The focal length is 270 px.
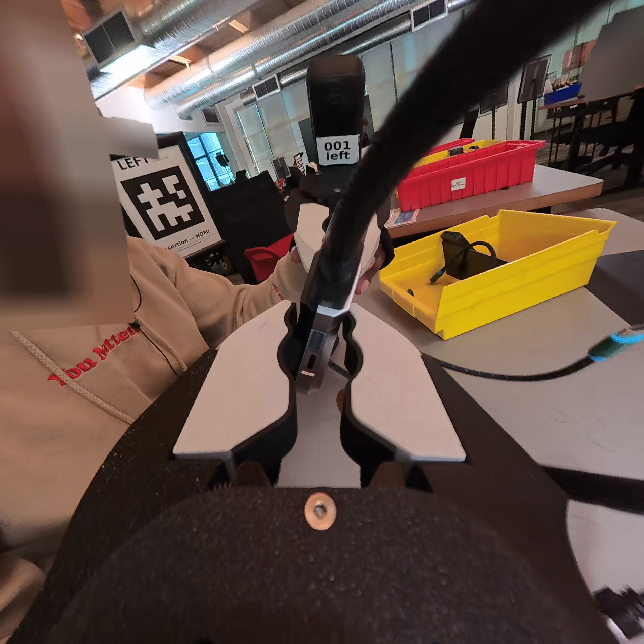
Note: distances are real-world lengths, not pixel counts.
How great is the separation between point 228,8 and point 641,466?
4.491 metres

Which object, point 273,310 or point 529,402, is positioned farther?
point 529,402

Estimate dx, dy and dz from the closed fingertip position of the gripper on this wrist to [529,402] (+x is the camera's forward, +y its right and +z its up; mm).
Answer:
(166, 239, -101)

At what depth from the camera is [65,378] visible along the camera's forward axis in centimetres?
28.9

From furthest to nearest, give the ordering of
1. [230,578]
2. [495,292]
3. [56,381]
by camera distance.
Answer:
[495,292]
[56,381]
[230,578]

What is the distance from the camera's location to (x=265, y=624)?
0.124ft

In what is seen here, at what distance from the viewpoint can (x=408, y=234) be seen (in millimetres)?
830

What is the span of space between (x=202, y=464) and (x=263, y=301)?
0.417 metres

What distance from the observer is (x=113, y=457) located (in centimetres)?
6.1

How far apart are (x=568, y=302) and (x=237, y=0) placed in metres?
4.229

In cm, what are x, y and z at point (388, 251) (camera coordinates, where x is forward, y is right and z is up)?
(24.9, 6.1, 6.5)

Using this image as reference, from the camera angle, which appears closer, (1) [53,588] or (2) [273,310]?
(1) [53,588]

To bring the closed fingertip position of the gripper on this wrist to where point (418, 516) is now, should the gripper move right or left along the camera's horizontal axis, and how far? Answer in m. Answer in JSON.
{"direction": "right", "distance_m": 0.018}

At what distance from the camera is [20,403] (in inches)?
10.01

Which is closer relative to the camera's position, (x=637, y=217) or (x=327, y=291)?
(x=327, y=291)

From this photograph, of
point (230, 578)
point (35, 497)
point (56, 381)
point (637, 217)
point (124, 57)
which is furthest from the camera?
point (124, 57)

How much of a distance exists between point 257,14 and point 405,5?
2.398 m

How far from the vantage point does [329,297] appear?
0.103 metres

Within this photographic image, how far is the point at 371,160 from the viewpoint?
2.34 inches

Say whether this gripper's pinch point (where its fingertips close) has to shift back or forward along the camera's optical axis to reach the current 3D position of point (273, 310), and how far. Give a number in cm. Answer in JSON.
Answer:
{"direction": "back", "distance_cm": 2.7}

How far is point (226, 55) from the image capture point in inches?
177.71

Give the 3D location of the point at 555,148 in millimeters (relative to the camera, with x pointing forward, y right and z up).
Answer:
(3470, 3000, 2229)

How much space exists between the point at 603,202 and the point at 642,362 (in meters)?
3.158

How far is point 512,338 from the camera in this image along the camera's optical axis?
39.9 cm

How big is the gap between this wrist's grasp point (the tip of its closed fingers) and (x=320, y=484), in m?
0.243

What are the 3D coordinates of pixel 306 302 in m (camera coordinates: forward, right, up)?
(0.108, -0.006, 0.008)

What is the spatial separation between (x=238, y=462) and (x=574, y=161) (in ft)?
14.664
